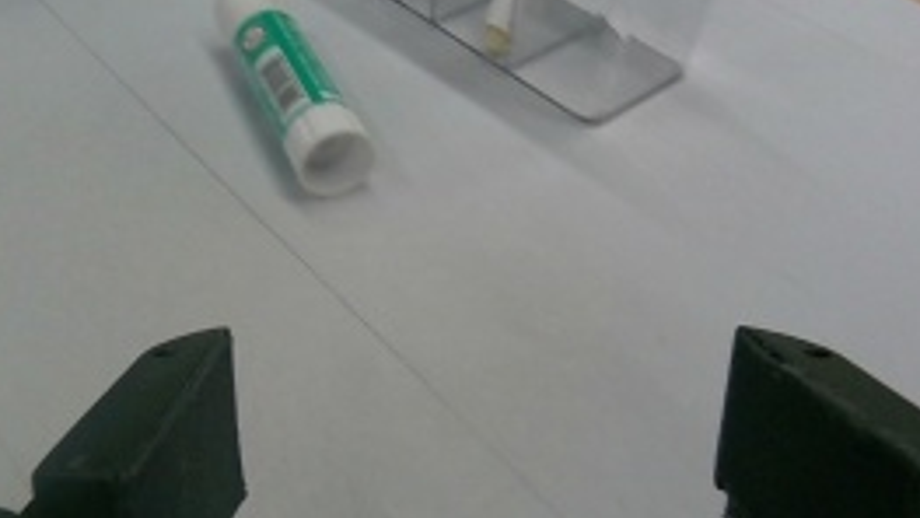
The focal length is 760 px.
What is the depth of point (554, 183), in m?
0.25
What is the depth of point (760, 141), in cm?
26.6
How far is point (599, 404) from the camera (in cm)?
19.7
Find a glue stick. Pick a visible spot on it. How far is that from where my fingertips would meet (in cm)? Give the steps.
Where the fingertips would meet: at (471, 379), depth ≈ 11.2 cm
Glue stick: at (316, 127), depth ≈ 22.3 cm
Ahead = object depth - fingertip depth = 22.3 - 11.2 = 11.1 cm
Right of the fingertips ≈ -3.7 cm
Down from the fingertips ≈ -6.7 cm
Distance = √(ahead² + right² + down²) = √(11.1² + (-3.7)² + (-6.7)²) = 13.5 cm
